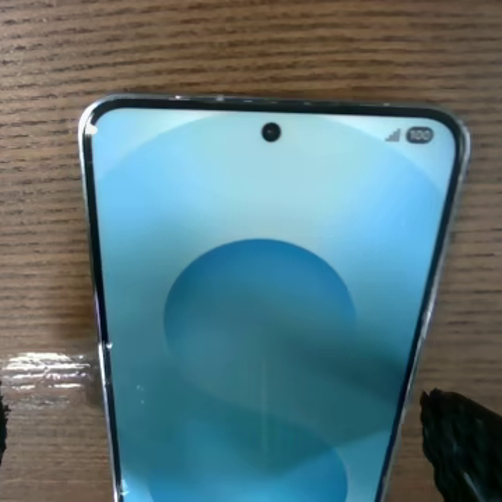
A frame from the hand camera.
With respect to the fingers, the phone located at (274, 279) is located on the right.
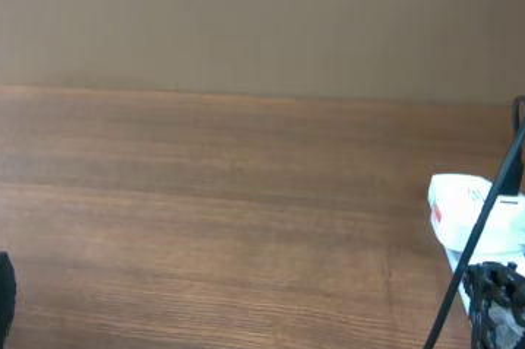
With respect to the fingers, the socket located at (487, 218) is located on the right.
